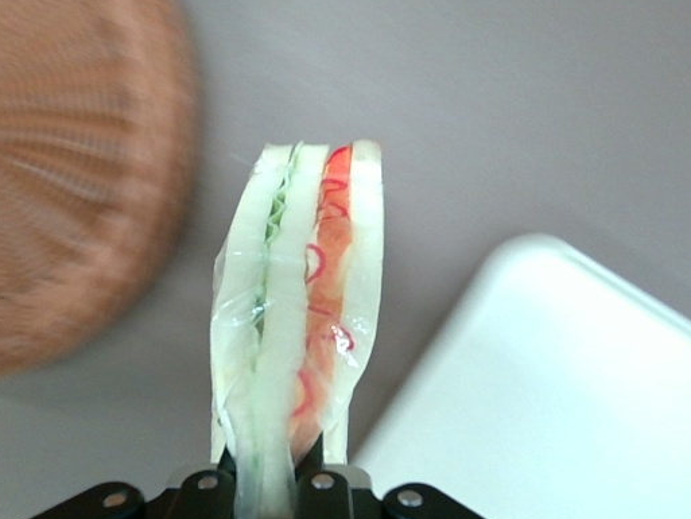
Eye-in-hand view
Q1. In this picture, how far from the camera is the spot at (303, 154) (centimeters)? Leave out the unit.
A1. 17.2

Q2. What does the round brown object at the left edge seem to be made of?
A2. It seems to be made of woven wicker or a similar woven material.

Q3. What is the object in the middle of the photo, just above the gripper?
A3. A wrapped sandwich

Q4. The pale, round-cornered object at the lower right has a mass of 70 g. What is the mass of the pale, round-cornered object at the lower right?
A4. Its mass is 70 g.

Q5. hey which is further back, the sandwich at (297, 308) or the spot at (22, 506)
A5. spot at (22, 506)

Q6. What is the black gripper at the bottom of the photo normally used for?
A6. It is normally used for grasping and holding objects.

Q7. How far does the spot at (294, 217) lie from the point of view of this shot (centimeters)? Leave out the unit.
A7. 15.5

